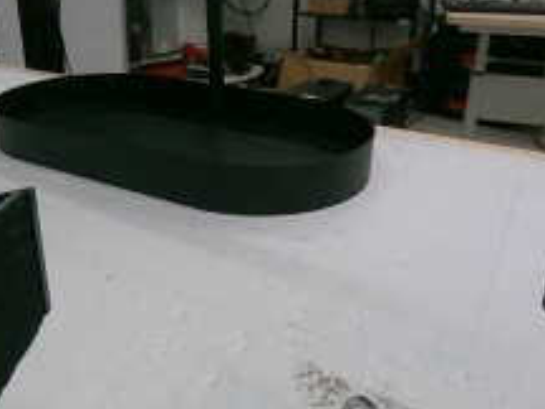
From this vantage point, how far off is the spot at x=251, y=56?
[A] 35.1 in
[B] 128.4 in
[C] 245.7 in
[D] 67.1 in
B
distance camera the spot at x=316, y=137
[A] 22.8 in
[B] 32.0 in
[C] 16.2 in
C
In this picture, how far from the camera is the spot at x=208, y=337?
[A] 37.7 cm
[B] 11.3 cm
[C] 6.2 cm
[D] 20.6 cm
D
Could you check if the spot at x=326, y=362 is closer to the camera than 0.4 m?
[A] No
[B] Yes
B
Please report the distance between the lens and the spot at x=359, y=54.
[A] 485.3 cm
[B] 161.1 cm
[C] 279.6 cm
C
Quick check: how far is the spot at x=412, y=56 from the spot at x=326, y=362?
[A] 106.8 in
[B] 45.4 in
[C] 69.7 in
A
